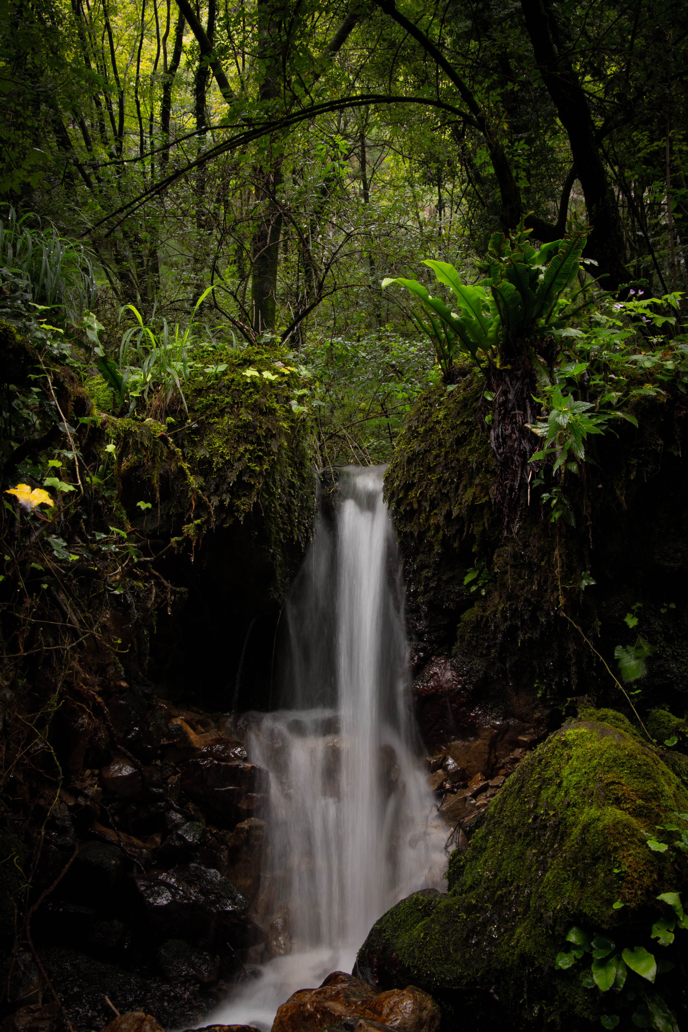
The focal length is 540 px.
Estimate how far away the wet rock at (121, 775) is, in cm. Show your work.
Endpoints: (99, 778), (142, 778)
Real size ≈ 25.5 cm
Apparent size = 142 - 99 = 43 px
Distance from the camera = focal length * real size / apparent size = 540 * 25.5 / 43 = 320.2 cm
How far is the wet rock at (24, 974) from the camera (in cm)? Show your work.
Endpoints: (22, 950), (22, 1005)
Real size ≈ 24.5 cm
Apparent size = 1005 - 950 = 55 px
Distance from the camera = focal length * real size / apparent size = 540 * 24.5 / 55 = 240.5 cm
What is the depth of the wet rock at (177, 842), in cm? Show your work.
Endpoints: (194, 821), (166, 865)
Real size ≈ 31.1 cm
Apparent size = sqrt((194 - 166)^2 + (865 - 821)^2) = 52 px
Distance from the camera = focal length * real size / apparent size = 540 * 31.1 / 52 = 323.0 cm
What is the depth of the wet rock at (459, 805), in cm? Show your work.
Endpoints: (440, 813), (470, 792)
Real size ≈ 23.0 cm
Apparent size = sqrt((470 - 440)^2 + (813 - 792)^2) = 37 px
Distance from the camera = focal length * real size / apparent size = 540 * 23.0 / 37 = 335.7 cm
